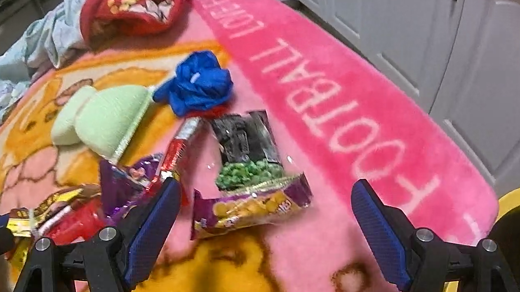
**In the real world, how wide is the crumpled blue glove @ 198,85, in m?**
roughly 0.061 m

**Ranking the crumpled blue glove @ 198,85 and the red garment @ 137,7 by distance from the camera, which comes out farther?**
the red garment

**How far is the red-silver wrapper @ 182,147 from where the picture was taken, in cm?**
roughly 17.4 cm

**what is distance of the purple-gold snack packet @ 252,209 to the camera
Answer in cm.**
roughly 13.9 cm

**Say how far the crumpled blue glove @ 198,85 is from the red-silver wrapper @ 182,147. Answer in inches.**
roughly 2.5 in

